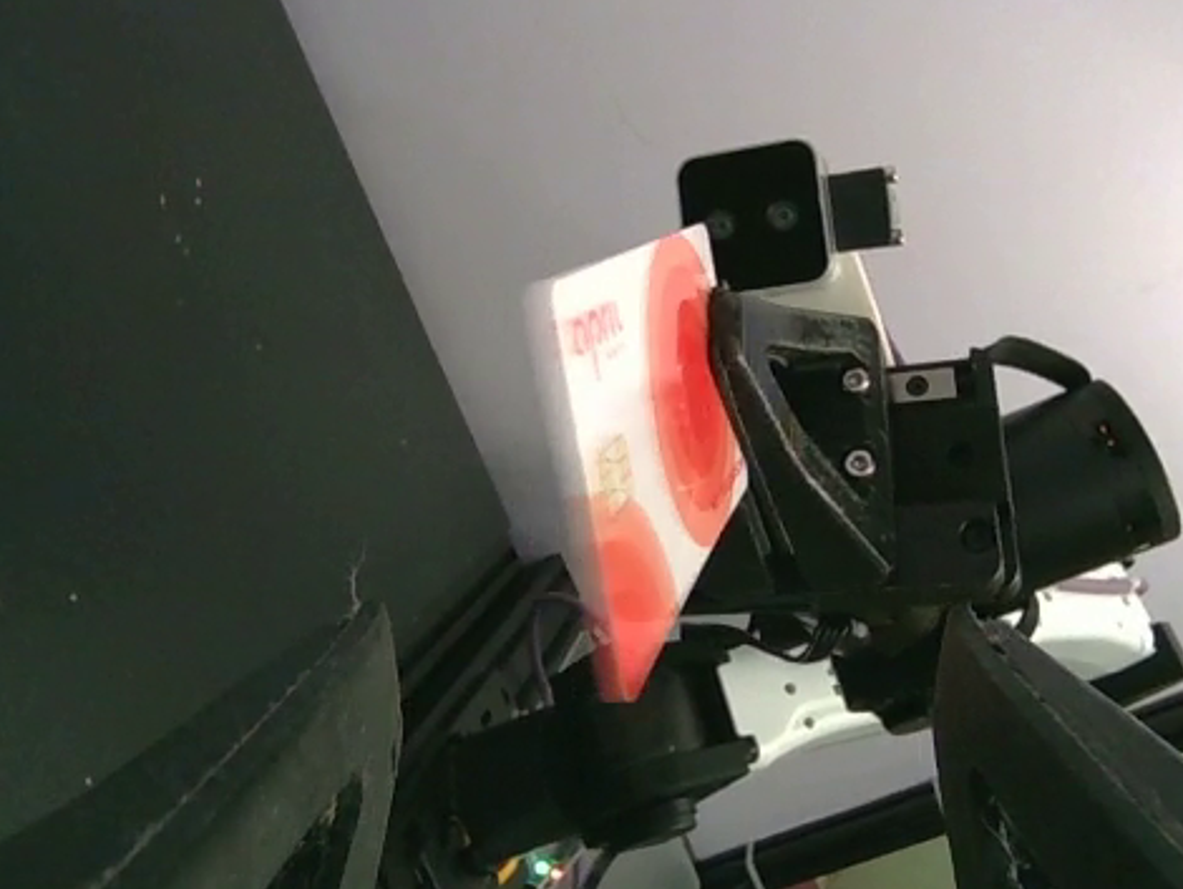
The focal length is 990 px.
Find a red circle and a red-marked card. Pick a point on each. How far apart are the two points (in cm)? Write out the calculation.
Red circle: pixel (690, 419), depth ≈ 16.4 cm
Red-marked card: pixel (650, 459), depth ≈ 14.5 cm
Gap in the image plane ≈ 0.8 cm
Depth gap = 16.4 - 14.5 = 1.9 cm
Distance = sqrt(gap in the image plane^2 + depth gap^2) = sqrt(0.8^2 + 1.9^2) = 2.1 cm
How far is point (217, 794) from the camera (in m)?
0.06
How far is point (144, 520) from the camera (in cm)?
38.3
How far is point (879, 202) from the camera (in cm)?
28.1
